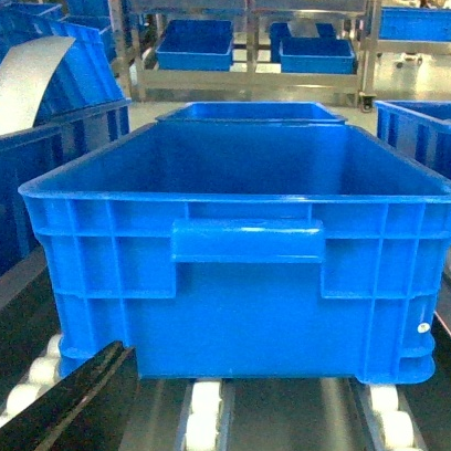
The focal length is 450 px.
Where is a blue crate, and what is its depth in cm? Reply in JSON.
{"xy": [234, 249], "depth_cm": 29.8}
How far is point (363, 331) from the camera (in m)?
0.348
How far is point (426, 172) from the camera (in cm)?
38.0
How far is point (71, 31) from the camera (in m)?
0.854
